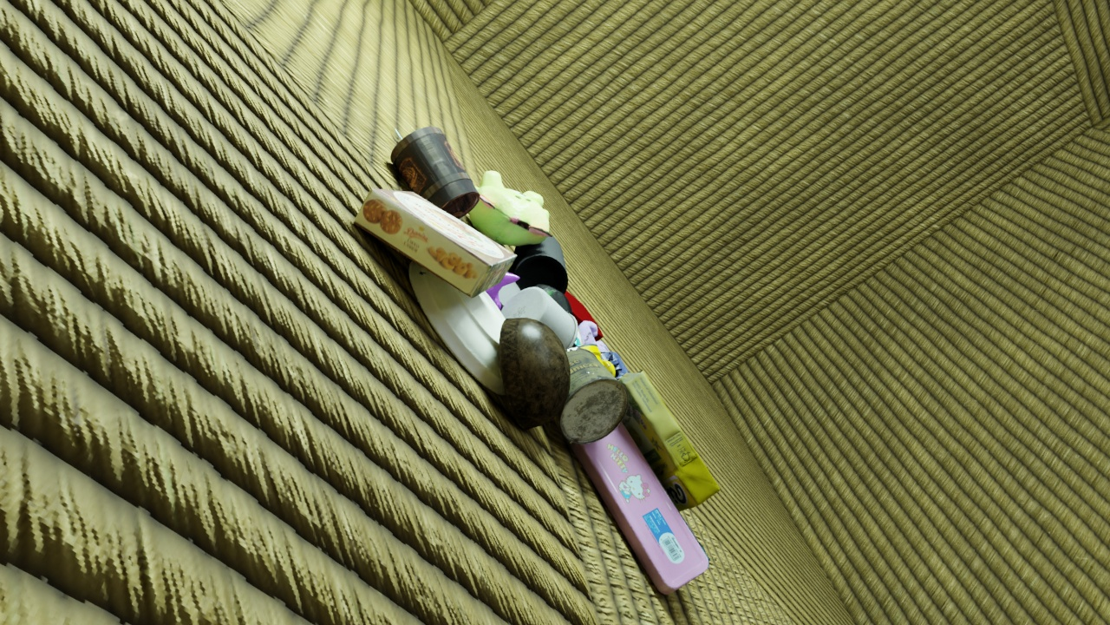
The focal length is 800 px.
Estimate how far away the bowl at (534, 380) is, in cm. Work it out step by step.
Opposite edges: (527, 318), (527, 429)
Physical size parallel to the image plane ≈ 11.9 cm
Size in pixels = 429 - 318 = 111 px
Distance from the camera = focal length · physical size / size in pixels = 800 · 11.9 / 111 = 85.8 cm
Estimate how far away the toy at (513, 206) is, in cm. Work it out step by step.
Opposite edges: (479, 196), (551, 235)
Physical size parallel to the image plane ≈ 13.4 cm
Size in pixels = √((551 - 479)² + (235 - 196)²) = 82 px
Distance from the camera = focal length · physical size / size in pixels = 800 · 13.4 / 82 = 130.7 cm
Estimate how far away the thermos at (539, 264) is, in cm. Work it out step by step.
Opposite edges: (510, 270), (566, 270)
Physical size parallel to the image plane ≈ 9.3 cm
Size in pixels = 566 - 510 = 56 px
Distance from the camera = focal length · physical size / size in pixels = 800 · 9.3 / 56 = 132.9 cm
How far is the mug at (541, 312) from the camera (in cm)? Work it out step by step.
Opposite edges: (503, 303), (575, 340)
Physical size parallel to the image plane ≈ 10.4 cm
Size in pixels = √((575 - 503)² + (340 - 303)²) = 81 px
Distance from the camera = focal length · physical size / size in pixels = 800 · 10.4 / 81 = 102.7 cm
